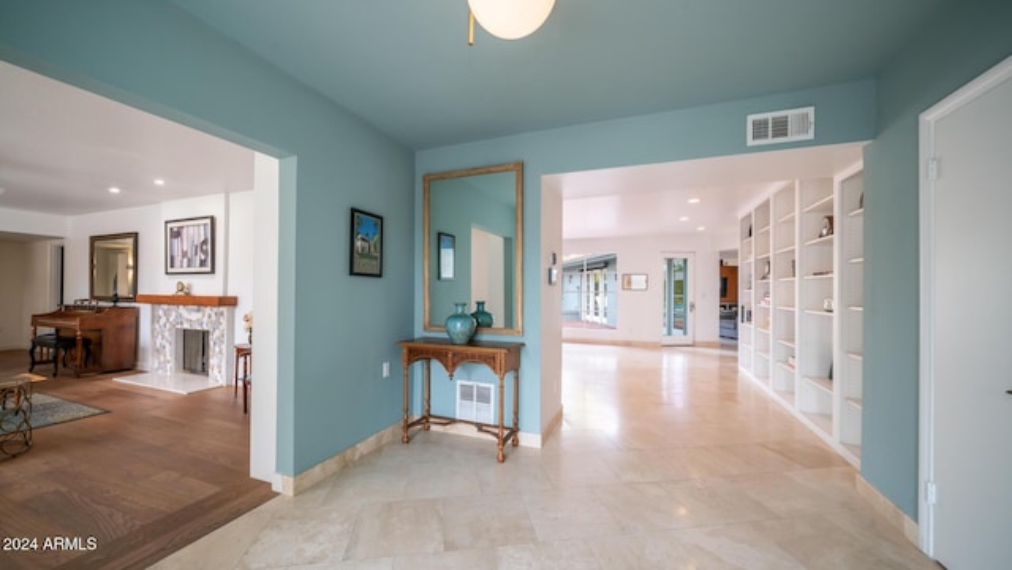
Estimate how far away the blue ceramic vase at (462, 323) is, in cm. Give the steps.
Edges: (460, 302), (460, 344)
Physical size ≈ 33.6 cm
Size in the image = 344 − 302 = 42 px
Focal length ≈ 360 px
Distance from the camera = focal length × physical size / size in the image = 360 × 33.6 / 42 = 288.0 cm
